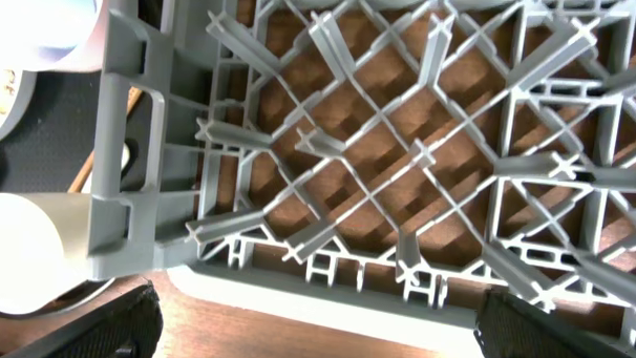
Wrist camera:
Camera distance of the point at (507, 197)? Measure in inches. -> 8.7 inches
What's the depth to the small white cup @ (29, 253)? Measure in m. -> 0.207 meters
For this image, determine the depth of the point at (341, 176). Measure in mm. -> 248 millimeters
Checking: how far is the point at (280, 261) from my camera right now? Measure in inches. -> 10.2 inches
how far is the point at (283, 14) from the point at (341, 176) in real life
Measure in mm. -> 128 millimeters
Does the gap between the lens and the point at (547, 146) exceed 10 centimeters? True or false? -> True
